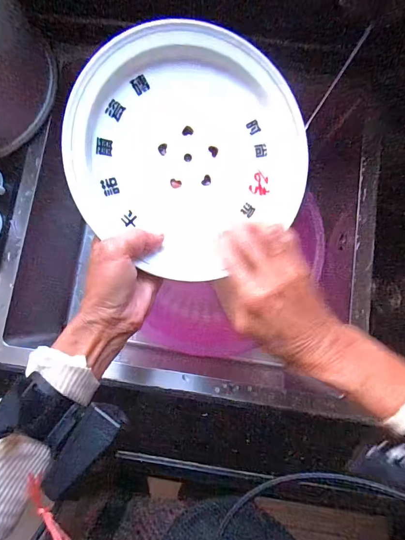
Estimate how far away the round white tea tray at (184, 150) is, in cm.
32.2
